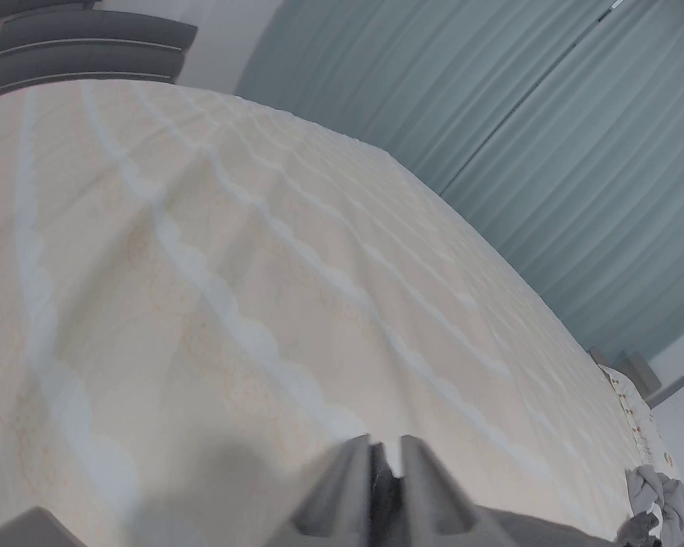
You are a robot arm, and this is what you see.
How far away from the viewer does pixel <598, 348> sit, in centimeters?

101 cm

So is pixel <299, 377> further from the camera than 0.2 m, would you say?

No

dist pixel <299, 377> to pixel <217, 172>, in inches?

7 in

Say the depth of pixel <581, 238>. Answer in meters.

0.92 m

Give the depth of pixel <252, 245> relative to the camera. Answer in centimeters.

16 cm

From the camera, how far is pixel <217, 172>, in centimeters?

20 cm

